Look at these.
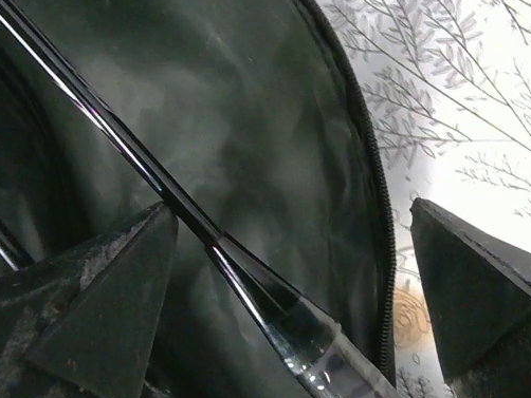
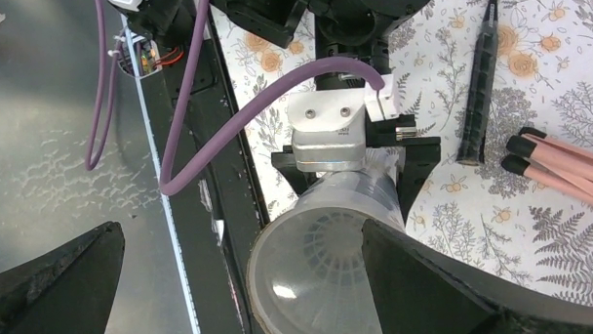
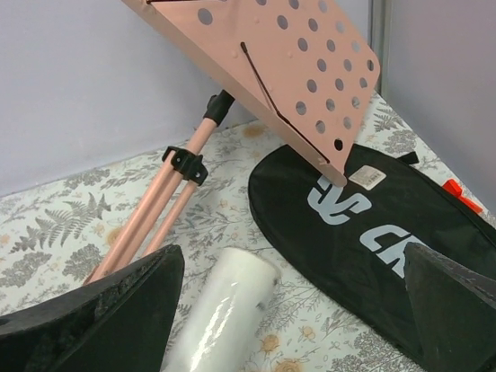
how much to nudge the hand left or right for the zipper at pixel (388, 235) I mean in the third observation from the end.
Right: 4.0 cm
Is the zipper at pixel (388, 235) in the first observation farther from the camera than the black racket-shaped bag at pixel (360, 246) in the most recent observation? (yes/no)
No
